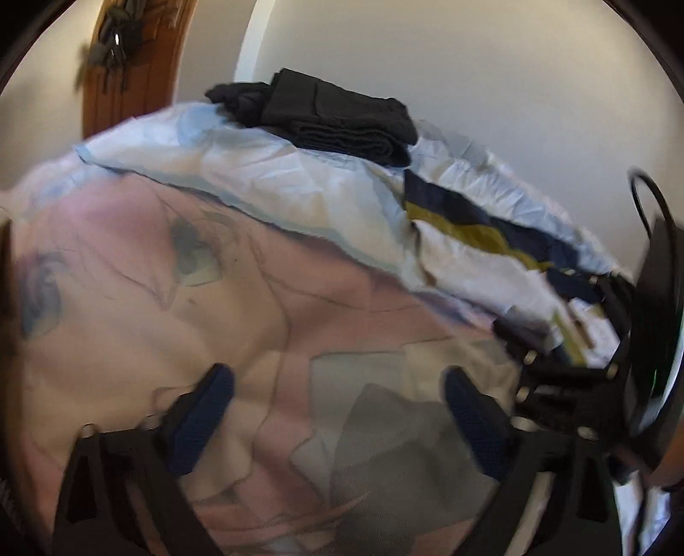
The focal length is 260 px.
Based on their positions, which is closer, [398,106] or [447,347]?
[447,347]

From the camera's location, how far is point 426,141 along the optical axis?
0.385m

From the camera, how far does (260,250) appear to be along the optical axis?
0.164 metres

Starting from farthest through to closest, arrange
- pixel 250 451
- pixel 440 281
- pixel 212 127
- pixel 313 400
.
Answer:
pixel 212 127, pixel 440 281, pixel 313 400, pixel 250 451

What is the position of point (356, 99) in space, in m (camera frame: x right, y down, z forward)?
(0.027, -0.311, 0.347)

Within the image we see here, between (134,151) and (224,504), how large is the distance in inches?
12.85

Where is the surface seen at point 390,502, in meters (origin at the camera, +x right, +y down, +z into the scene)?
(0.023, 0.096, 0.090)

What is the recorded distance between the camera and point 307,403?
4.52 inches

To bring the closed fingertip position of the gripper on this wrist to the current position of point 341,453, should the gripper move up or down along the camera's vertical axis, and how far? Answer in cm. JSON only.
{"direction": "down", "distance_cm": 3.8}

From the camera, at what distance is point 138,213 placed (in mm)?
148

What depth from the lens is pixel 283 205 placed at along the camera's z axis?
0.652 feet

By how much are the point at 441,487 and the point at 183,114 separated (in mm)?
467

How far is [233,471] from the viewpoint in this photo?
0.082 m

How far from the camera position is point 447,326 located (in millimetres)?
172

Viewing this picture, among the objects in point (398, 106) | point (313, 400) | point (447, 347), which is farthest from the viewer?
point (398, 106)

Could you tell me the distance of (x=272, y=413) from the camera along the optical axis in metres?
0.106

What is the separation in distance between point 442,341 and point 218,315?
135 millimetres

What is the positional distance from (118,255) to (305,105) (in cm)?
30.4

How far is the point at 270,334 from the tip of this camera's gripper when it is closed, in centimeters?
3.8

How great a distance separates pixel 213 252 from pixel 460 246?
206 mm

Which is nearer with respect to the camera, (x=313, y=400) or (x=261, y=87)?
(x=313, y=400)

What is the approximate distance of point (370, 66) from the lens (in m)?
0.594

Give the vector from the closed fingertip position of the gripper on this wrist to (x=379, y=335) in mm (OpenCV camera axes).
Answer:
(23, -9, 21)

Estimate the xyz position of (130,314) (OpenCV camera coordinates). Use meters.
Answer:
(-0.111, 0.012, 0.107)

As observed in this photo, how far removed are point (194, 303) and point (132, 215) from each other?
0.102m

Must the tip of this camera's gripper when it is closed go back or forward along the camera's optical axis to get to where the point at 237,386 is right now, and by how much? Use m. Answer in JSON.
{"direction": "back", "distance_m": 0.023}

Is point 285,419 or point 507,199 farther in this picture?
point 507,199
